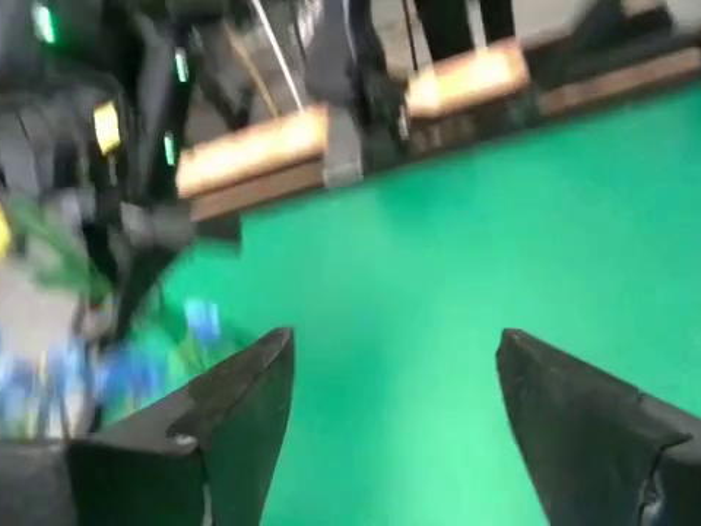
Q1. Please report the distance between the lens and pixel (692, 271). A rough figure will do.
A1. Close to 38 cm.

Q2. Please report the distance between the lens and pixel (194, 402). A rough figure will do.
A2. Close to 7 cm.

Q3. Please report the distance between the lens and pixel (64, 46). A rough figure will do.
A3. Close to 27 cm.

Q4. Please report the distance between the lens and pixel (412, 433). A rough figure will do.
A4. Close to 39 cm.

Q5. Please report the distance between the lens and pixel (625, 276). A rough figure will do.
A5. Close to 40 cm.

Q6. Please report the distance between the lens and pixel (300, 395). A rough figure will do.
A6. Close to 45 cm.

